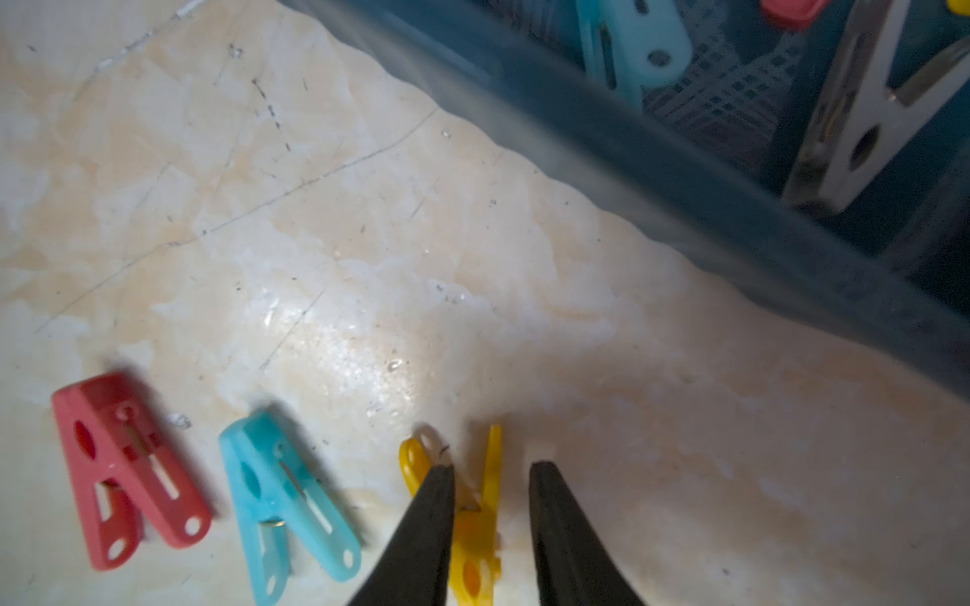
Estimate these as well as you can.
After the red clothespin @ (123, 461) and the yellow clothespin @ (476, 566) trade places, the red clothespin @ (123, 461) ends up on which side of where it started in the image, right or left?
right
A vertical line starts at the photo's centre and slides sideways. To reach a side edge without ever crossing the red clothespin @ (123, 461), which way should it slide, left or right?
right
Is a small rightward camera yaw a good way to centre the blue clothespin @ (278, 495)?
no
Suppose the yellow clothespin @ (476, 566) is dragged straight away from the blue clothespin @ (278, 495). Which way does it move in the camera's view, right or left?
right
